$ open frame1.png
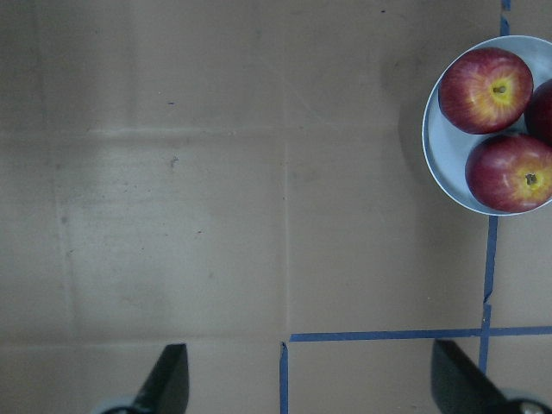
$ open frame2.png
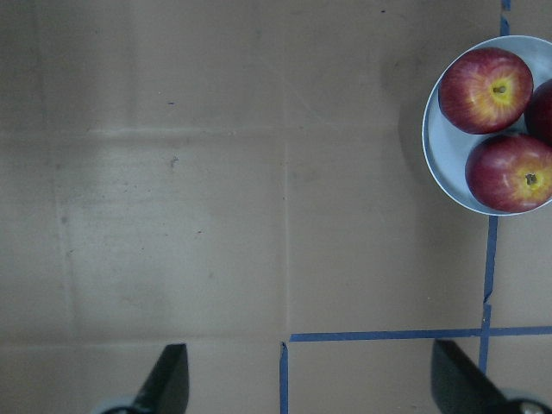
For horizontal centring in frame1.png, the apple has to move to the left.
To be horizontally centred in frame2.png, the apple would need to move left.
